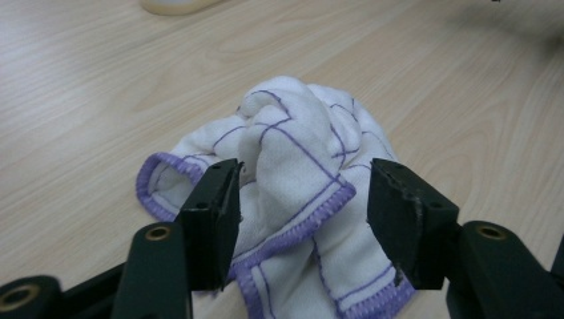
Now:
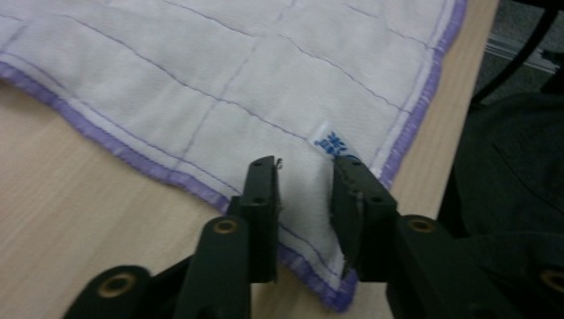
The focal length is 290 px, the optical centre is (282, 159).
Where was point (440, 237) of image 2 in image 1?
on the gripper
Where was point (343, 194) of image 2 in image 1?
on the gripper
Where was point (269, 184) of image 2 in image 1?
on the gripper
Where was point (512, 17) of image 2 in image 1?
out of view
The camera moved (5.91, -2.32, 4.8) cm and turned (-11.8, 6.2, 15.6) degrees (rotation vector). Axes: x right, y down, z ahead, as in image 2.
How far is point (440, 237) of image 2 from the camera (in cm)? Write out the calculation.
Same point in image 1: it moves with the camera, so can't triangulate
Depth by eye ≈ 6.2 cm
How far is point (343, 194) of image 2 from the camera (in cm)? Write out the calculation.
Same point in image 1: it moves with the camera, so can't triangulate
Depth by eye ≈ 8.5 cm
